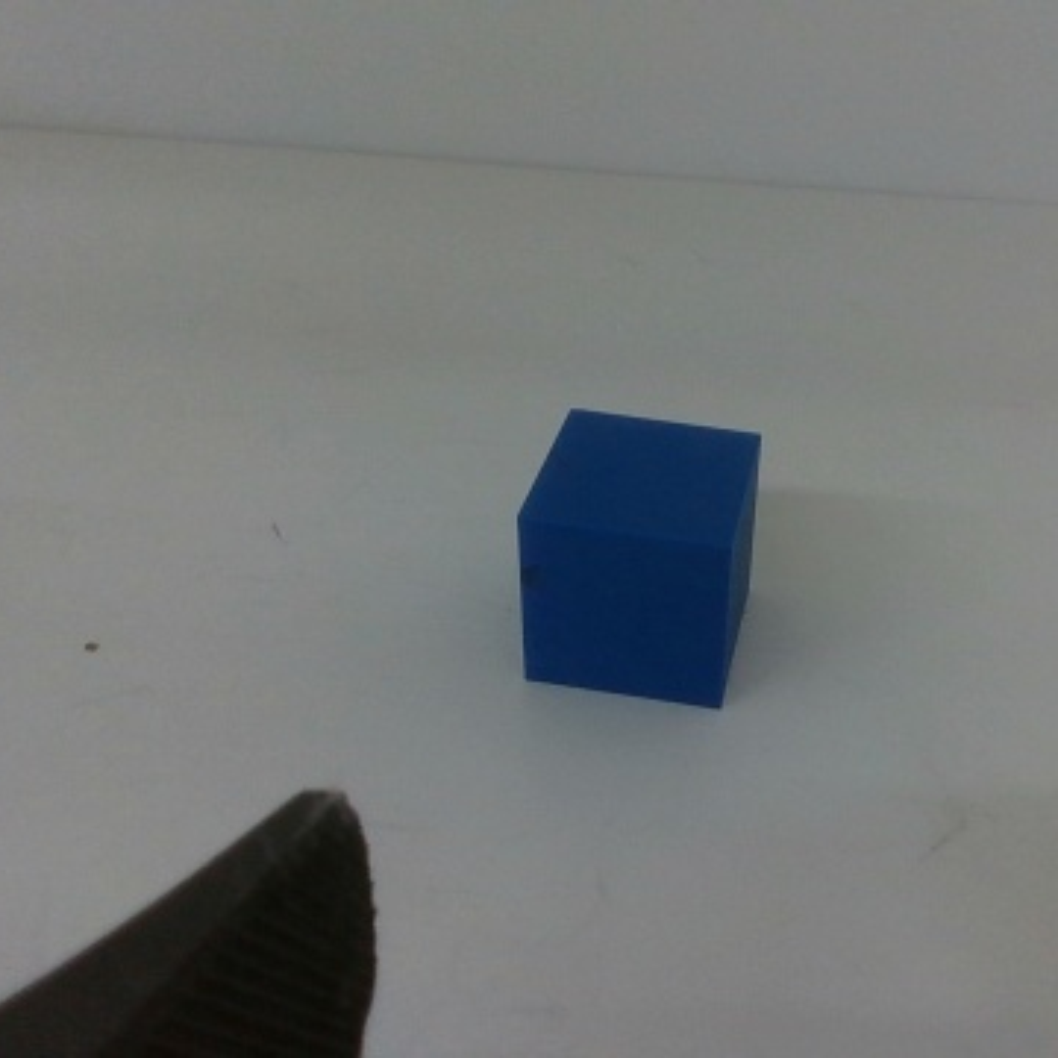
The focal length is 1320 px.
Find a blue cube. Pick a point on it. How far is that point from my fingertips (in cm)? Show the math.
Where the fingertips would meet: pixel (773, 894), depth ≈ 11.9 cm
Blue cube: pixel (636, 518), depth ≈ 30.1 cm
Forward = object depth - fingertip depth = 30.1 - 11.9 = 18.2 cm
Right of the fingertips ≈ -2.0 cm
Down from the fingertips ≈ -3.6 cm
Total distance = sqrt(forward^2 + right^2 + down^2) = sqrt(18.2^2 + (-2.0)^2 + (-3.6)^2) = 18.7 cm
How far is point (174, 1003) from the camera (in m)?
0.082
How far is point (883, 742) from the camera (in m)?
0.316
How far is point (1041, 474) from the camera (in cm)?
42.0
